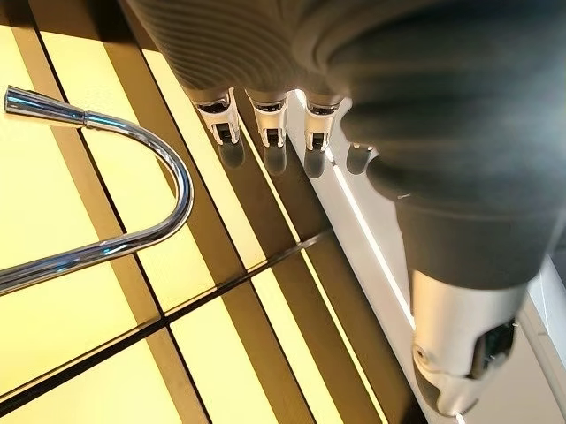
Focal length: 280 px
- depth at pixel (428, 238) (millimeters): 68
- farthest of pixel (263, 107) and pixel (500, 71): pixel (263, 107)
- pixel (257, 90) distance from lens (millimeters): 100
- straight-line distance pixel (263, 107) to pixel (291, 71) (millimeters): 68
- pixel (503, 344) observed depth (millimeters): 79
